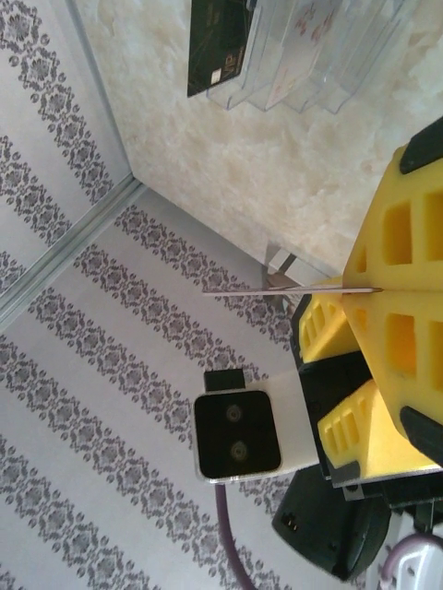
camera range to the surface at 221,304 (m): 0.78
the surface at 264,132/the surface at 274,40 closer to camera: surface at 274,40
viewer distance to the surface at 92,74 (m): 0.60
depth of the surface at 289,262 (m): 0.63
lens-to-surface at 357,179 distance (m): 0.41
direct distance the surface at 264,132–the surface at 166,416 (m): 0.53
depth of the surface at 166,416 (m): 0.70
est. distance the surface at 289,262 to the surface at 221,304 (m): 0.21
